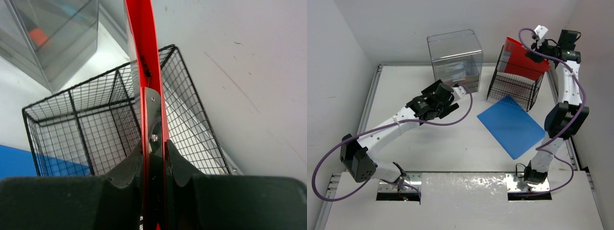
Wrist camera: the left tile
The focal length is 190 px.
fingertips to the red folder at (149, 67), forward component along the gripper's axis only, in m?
That'd be 0.046 m.
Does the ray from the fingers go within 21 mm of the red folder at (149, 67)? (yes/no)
no
